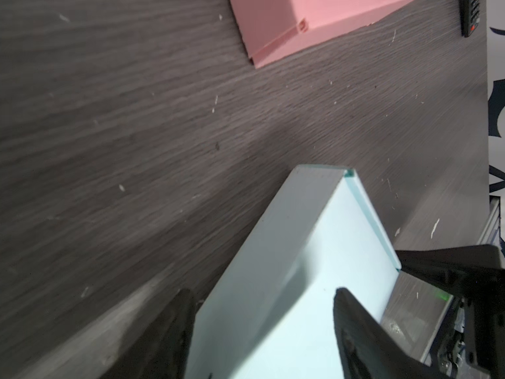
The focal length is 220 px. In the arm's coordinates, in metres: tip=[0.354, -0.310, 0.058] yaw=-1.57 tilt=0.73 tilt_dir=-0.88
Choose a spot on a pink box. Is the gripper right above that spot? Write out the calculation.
Pink box: pixel (285, 19)
Where the gripper would land: (224, 272)
Offset right in the picture ≈ 0.014 m
Offset up in the picture ≈ 0.117 m
Picture right, in the arm's axes = (cos(yaw), sin(yaw)) = (cos(-1.57), sin(-1.57)) = (0.001, -1.000)
Picture up, in the arm's axes = (-sin(yaw), cos(yaw)) = (1.000, 0.001)
Move = offset right * picture right + offset up * picture up = 0.014 * (0.001, -1.000) + 0.117 * (1.000, 0.001) = (0.117, -0.014) m
Target = tip + move = (0.354, -0.310) + (0.117, -0.014) = (0.471, -0.324) m
Length of the move = sqrt(0.117^2 + (-0.014)^2) = 0.118 m
Lined up (within 0.02 m)? 0.118 >= 0.02, so no
